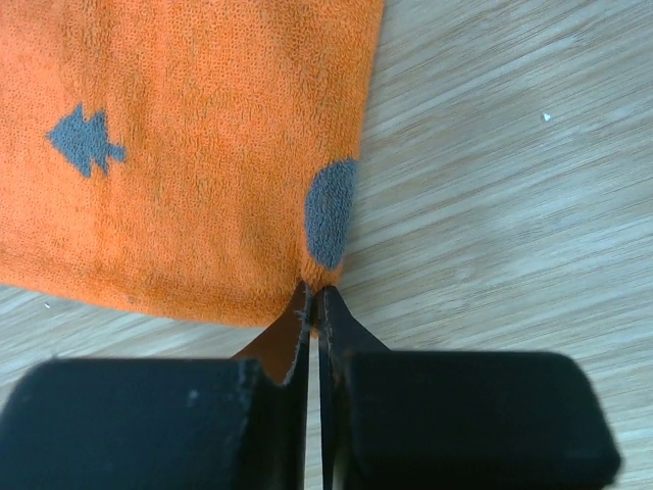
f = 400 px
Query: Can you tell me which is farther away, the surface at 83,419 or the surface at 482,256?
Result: The surface at 482,256
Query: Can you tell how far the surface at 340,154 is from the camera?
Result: 13.6 centimeters
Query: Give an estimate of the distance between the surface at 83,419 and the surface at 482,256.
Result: 13.0 centimeters
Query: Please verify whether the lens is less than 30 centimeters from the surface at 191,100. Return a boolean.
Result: True
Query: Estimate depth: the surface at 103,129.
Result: 14.9 centimeters
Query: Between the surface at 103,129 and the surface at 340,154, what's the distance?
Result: 9.0 centimeters
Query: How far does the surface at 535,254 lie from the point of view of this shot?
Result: 13.4 centimeters
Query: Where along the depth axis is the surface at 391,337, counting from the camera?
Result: 15.1 centimeters
